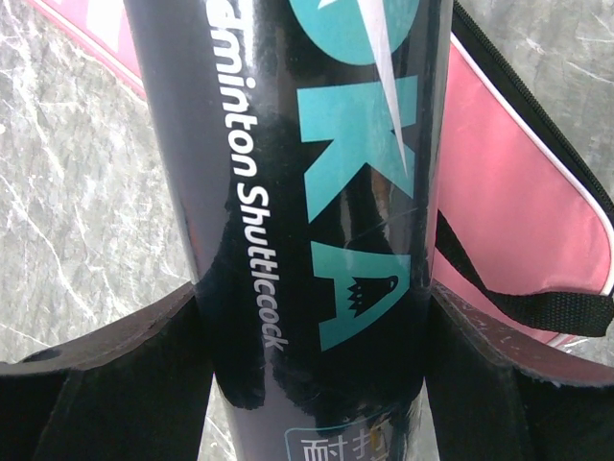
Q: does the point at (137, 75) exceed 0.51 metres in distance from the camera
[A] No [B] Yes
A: A
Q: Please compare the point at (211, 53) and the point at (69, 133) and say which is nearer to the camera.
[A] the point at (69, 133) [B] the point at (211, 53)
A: B
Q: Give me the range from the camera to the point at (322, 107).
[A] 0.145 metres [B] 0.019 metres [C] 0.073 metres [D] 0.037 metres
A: C
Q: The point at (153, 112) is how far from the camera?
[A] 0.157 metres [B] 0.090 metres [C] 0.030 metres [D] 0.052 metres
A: B
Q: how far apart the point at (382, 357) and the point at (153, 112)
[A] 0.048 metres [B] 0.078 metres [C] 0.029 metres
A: B
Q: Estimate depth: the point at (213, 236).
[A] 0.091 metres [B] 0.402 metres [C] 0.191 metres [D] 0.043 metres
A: A
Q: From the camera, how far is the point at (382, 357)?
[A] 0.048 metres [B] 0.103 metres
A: B
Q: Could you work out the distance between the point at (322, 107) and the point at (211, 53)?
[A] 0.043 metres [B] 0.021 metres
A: B
